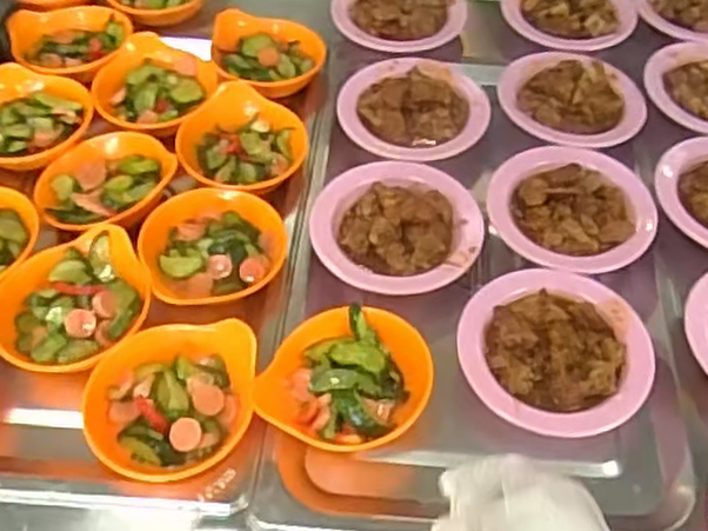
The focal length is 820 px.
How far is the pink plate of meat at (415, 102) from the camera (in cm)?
80.3
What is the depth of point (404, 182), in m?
0.68
